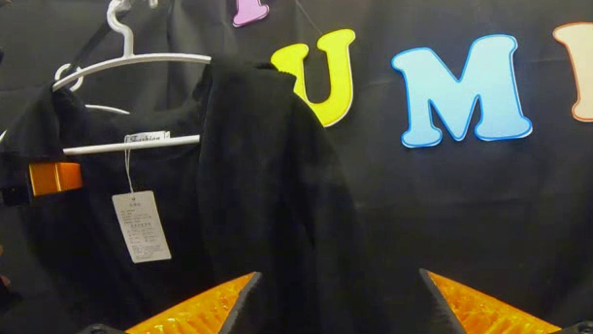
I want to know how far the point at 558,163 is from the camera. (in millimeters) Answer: Roughly 587 millimeters
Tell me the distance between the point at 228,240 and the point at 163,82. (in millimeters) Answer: Roughly 1076 millimeters
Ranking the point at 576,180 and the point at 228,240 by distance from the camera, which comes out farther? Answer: The point at 576,180
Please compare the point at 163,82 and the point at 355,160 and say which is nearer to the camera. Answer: The point at 355,160
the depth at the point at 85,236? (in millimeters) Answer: Roughly 287 millimeters
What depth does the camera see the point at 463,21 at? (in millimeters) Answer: Roughly 659 millimeters
